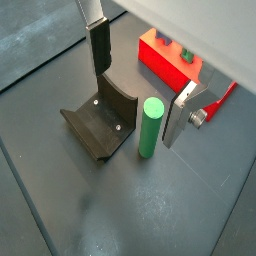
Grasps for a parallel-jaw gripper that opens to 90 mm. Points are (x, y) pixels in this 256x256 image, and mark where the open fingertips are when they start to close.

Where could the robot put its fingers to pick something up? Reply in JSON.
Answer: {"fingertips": [[135, 118], [166, 128]]}

